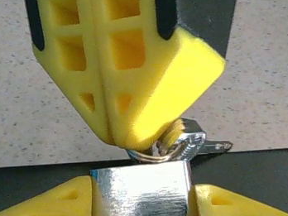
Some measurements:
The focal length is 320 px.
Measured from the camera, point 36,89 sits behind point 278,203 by 21.9 cm.
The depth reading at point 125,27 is 7.9 cm.
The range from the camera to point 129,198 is 8.8 cm.
